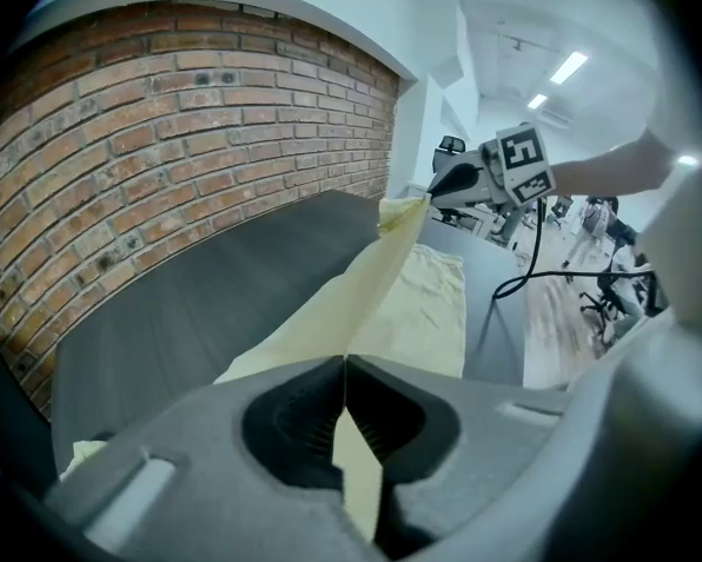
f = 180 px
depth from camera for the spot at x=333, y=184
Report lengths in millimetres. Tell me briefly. 782 millimeters or so.
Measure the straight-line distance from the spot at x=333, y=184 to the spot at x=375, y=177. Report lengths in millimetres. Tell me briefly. ~414 millimeters
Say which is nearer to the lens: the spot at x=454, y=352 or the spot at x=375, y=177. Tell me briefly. The spot at x=454, y=352 is in front.
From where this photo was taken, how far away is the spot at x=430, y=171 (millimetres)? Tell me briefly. I'd say 1238 millimeters.
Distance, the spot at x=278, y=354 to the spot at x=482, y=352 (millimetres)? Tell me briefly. Just about 316 millimeters.
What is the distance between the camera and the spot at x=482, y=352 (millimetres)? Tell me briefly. 247 millimeters.
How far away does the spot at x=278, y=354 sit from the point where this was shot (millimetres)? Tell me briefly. It's roughly 230 millimeters from the lens.
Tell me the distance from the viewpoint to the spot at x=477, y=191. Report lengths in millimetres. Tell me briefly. I'd estimate 218 millimeters.
